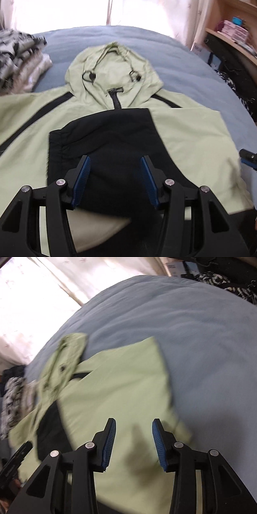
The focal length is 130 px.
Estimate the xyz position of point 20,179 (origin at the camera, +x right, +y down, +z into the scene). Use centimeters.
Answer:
(-18.2, 9.2, 14.0)

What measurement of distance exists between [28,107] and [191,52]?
0.966 metres

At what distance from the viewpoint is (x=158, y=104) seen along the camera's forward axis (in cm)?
29.8

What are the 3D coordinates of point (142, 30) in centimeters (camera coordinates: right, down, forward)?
(13.8, -80.7, 80.0)

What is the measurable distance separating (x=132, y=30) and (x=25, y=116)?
0.948 metres

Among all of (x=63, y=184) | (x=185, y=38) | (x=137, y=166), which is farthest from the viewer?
(x=185, y=38)

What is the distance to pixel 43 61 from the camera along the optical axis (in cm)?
28.6

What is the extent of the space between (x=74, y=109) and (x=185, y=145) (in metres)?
0.246

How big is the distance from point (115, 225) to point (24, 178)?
6.61 inches

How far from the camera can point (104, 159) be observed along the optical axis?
0.649 feet

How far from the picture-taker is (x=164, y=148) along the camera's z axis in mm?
226

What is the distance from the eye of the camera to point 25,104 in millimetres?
217

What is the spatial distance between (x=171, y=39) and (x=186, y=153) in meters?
0.987

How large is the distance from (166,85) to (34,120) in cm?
36.9

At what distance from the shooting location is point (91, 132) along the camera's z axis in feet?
0.715

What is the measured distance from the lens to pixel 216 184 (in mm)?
189

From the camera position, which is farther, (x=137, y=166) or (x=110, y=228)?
(x=137, y=166)

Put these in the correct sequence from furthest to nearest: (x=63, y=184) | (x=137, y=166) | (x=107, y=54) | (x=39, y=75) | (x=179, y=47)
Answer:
(x=179, y=47) > (x=107, y=54) > (x=39, y=75) > (x=137, y=166) > (x=63, y=184)

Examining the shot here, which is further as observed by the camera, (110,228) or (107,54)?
(107,54)

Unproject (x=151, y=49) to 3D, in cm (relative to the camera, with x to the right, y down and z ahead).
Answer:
(12.2, -38.5, 52.4)

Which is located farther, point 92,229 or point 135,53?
point 135,53

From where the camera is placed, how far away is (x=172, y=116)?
281mm

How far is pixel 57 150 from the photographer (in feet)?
0.621
